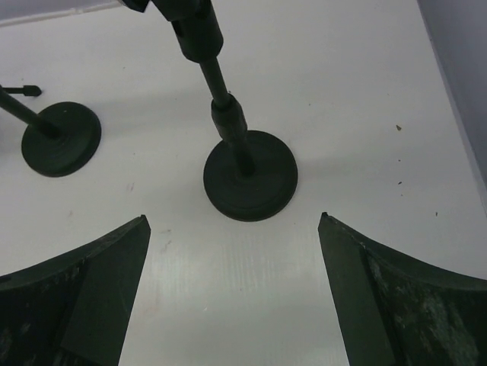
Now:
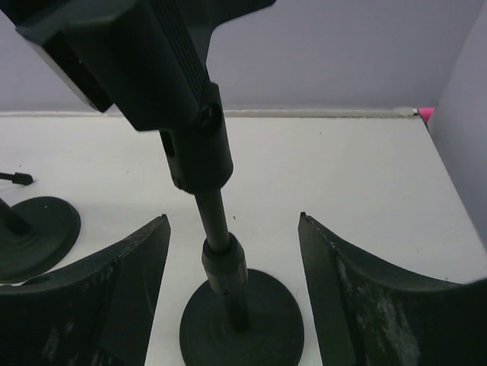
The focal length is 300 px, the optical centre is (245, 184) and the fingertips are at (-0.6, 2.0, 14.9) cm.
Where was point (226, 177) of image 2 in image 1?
[219, 47]
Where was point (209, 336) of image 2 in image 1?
[226, 181]
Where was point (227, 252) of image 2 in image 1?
[228, 108]
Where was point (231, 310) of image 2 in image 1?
[239, 159]
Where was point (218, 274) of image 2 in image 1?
[225, 125]
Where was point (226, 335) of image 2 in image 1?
[238, 179]
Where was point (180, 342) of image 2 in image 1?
[205, 189]
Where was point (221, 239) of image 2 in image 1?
[223, 98]
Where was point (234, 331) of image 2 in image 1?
[244, 175]
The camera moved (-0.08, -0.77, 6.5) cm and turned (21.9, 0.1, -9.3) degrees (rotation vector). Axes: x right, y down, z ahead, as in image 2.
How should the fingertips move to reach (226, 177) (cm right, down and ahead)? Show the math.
Match in image 1: (219, 47)
Lens distortion: small
Corrected for the turn = (219, 47) rotated by (-21.9, -0.1, 9.3) degrees = (232, 168)
Parallax in y = 168 - 177 = -9 px, too small to triangulate
Depth by eye ≈ 11.3 cm
Right of the camera = (x - centre x) * depth / focal length = (226 - 245) * 11.3 / 300 = -0.7 cm
Down from the camera = (y - centre y) * depth / focal length = (177 - 184) * 11.3 / 300 = -0.3 cm
Offset = (right, down, depth) - fingertips = (-0.7, -0.3, 11.3) - (-0.6, 2.0, 14.9) = (-0.1, -2.3, -3.6) cm
Between the fingers? no
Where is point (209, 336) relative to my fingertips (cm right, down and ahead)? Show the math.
Match in image 1: (226, 181)
Lens distortion: small
Corrected for the turn = (226, 181) rotated by (-21.9, -0.1, 9.3) degrees = (215, 297)
Parallax in y = 297 - 336 = -39 px
Pixels from centre = 297 - 184 = 113 px
Depth = (focal length * move down - pixels from centre * move ahead) / parallax = (300 * (-0.77) - 113 * 6.5) / (-39) = (-231 - 734.5) / (-39) = -965.5 / (-39) = 24.8 cm
Right of the camera = (x - centre x) * depth / focal length = (209 - 245) * 24.8 / 300 = -3.0 cm
Down from the camera = (y - centre y) * depth / focal length = (336 - 184) * 24.8 / 300 = 12.6 cm
Offset = (right, down, depth) - fingertips = (-3.0, 12.6, 24.8) - (-0.6, 2.0, 14.9) = (-2.4, 10.6, 9.9) cm
Between the fingers? no
